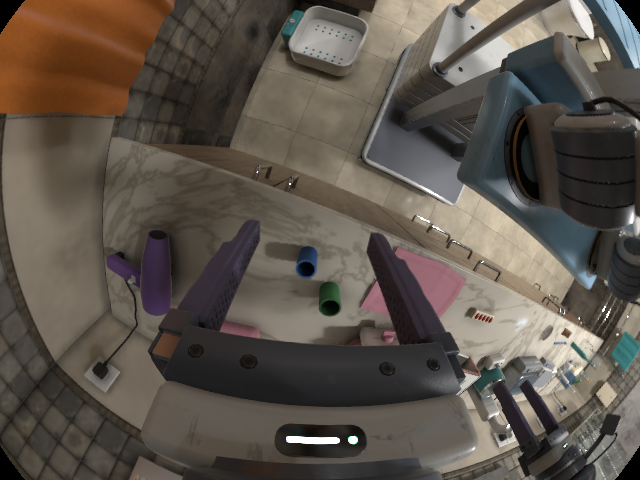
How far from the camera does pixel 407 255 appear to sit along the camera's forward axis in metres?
0.411

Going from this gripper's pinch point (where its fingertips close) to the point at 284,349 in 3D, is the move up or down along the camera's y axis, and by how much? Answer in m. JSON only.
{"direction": "down", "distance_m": 0.032}

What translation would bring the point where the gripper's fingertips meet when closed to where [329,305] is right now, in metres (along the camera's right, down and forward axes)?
(0.022, 0.126, 0.253)

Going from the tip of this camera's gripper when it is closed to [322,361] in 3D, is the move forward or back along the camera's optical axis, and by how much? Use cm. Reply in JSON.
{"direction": "back", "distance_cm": 11.3}

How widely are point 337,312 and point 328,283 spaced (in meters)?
0.061

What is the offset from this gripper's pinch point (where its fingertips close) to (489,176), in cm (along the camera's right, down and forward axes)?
(19.4, -6.9, 3.3)

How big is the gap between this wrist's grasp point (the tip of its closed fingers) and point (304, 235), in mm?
240

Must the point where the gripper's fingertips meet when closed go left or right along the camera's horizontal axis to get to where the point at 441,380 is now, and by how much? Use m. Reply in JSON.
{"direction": "right", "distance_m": 0.038}

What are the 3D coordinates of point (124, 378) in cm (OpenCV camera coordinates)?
(-52.2, 37.0, 37.2)

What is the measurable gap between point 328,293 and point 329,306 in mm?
38

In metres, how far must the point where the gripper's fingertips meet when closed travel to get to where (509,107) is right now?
0.273

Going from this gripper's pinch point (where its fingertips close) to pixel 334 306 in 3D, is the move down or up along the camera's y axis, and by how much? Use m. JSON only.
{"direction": "down", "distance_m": 0.126}

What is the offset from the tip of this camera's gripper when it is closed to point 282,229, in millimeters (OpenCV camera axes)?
(-63, -16, 235)

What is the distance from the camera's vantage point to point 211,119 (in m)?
0.816

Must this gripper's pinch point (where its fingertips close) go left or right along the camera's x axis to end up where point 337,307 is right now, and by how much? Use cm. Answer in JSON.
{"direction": "right", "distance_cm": 3.6}

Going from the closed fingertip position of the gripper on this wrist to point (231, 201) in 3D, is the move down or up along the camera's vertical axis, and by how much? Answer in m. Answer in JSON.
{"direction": "up", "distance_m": 0.066}

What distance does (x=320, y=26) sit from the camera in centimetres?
87.2

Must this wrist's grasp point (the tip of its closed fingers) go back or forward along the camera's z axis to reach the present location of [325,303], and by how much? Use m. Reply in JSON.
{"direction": "forward", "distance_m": 0.256}

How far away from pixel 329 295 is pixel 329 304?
43 millimetres

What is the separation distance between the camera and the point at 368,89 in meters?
1.030
